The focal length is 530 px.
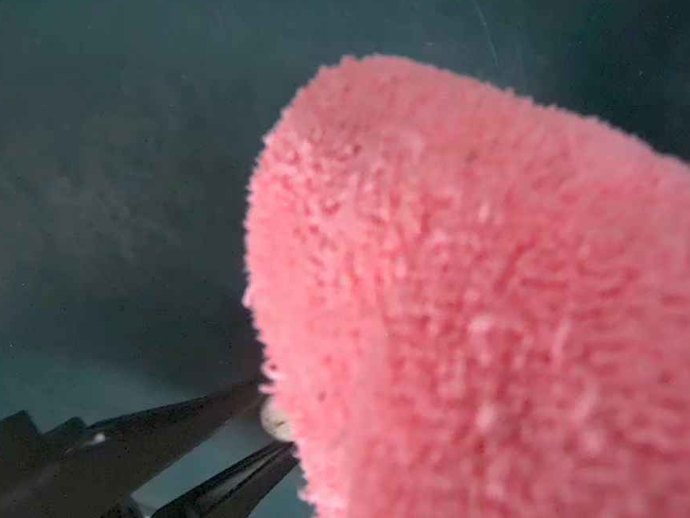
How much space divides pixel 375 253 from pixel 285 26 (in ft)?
0.453

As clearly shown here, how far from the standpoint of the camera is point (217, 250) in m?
0.248

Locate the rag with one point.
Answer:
(630, 392)

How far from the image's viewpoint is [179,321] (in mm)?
279

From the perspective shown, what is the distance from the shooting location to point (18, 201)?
0.295 metres

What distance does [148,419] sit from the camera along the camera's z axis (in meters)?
0.223

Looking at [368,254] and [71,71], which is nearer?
[368,254]

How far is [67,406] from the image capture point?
361 mm

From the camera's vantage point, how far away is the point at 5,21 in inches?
9.71

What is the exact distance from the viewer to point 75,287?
0.304 m

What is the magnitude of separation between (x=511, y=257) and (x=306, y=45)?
146 millimetres

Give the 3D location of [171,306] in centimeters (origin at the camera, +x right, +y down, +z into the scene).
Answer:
(-7.3, 1.9, 27.6)

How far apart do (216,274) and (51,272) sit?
9.9cm

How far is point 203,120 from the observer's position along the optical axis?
22.1cm

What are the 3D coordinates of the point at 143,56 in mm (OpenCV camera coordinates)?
(-69, -69, 221)

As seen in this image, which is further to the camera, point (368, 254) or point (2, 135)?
point (2, 135)

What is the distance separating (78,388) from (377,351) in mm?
316

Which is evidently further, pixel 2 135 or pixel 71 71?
pixel 2 135
